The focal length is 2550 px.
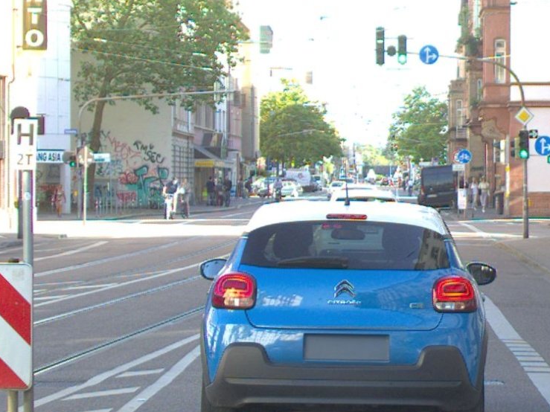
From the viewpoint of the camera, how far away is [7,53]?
254 feet

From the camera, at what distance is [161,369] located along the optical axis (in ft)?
71.1

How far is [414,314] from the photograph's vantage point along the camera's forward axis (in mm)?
14373

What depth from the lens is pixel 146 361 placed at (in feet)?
74.5

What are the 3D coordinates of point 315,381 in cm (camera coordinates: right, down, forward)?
(23, 97, 1428)

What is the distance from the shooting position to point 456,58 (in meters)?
73.7

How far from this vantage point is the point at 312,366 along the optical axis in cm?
1434

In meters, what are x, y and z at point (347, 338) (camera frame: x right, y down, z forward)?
(0.41, 0.74, 14.33)

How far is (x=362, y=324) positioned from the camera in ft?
47.1

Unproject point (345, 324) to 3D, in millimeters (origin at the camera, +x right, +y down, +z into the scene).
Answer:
(396, 662, 14341)

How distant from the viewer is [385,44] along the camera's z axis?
243ft

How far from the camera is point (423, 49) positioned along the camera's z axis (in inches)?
2893
